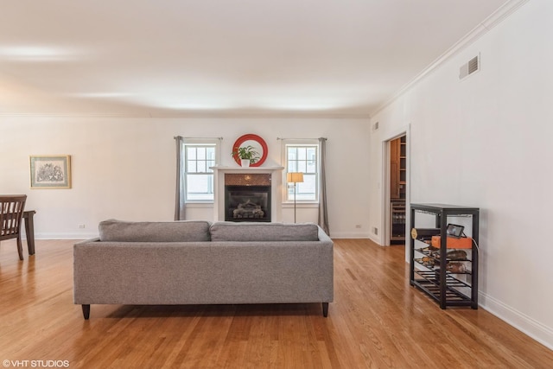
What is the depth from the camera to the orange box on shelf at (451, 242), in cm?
277.7
